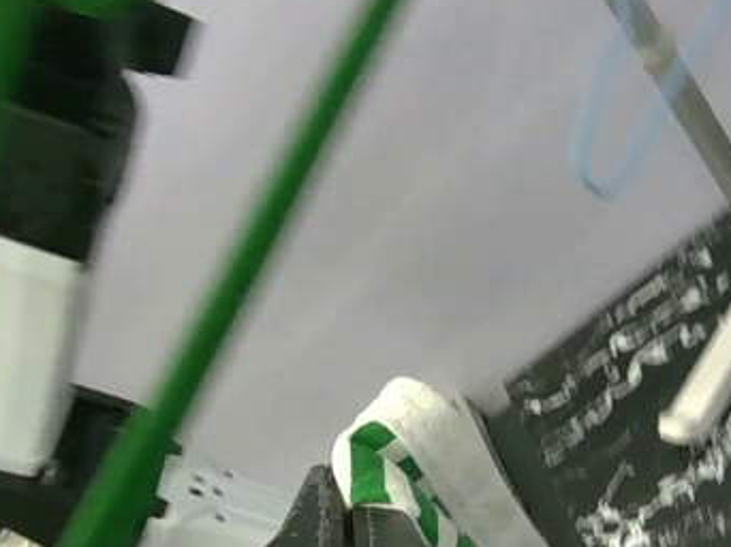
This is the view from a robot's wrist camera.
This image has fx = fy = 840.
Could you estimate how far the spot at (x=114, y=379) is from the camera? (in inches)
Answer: ~32.7in
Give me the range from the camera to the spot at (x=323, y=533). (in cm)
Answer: ~10.5cm
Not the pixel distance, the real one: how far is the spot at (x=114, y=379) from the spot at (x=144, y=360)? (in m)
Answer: ~0.038m
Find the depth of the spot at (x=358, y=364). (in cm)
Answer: ~87.0cm
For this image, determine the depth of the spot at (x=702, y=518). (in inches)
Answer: ~24.5in
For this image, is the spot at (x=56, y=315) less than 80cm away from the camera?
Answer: yes
